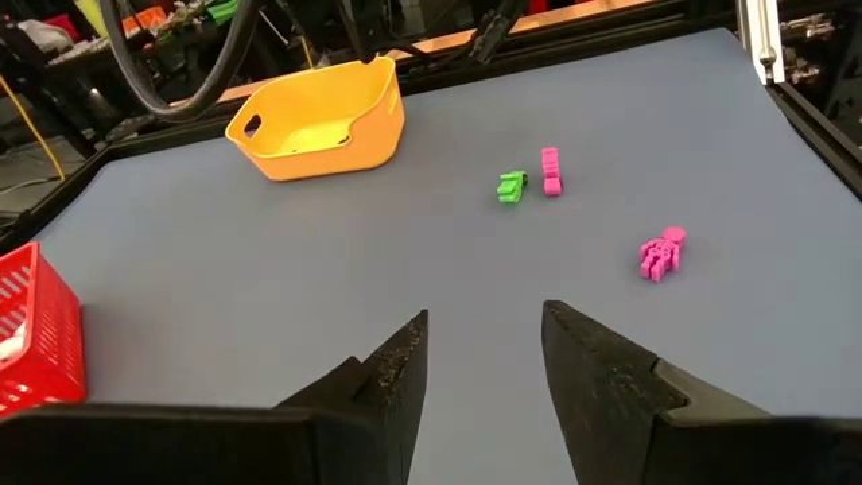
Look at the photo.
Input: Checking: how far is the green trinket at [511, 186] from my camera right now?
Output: Around 29.8 cm.
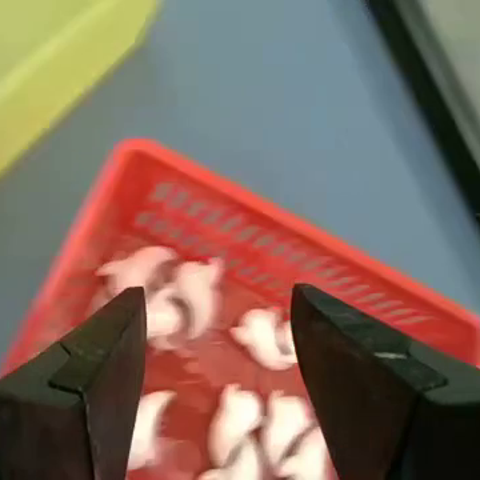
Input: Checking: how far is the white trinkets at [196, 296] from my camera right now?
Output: Around 17.9 cm.
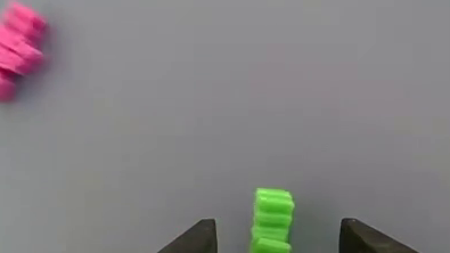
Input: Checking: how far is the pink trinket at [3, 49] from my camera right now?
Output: Around 12.4 cm.
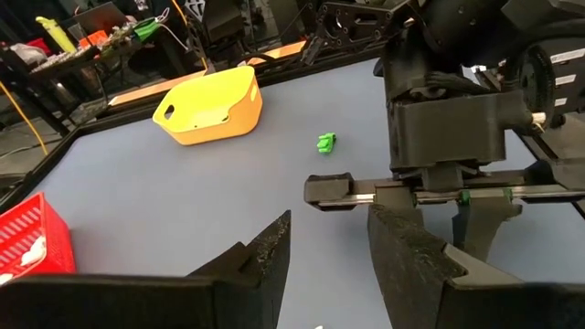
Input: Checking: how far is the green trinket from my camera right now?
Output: Around 34.0 cm.
